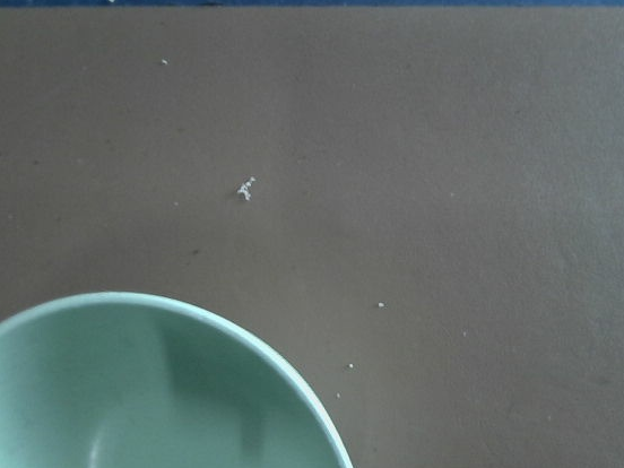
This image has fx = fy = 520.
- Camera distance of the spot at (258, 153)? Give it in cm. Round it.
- 19 cm from the camera.
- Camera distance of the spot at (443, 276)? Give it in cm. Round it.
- 18 cm from the camera.
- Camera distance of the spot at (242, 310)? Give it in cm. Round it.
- 19 cm from the camera.
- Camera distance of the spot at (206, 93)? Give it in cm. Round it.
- 20 cm from the camera.
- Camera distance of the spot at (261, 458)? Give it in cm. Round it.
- 17 cm from the camera.
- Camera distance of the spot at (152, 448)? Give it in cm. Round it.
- 18 cm from the camera.
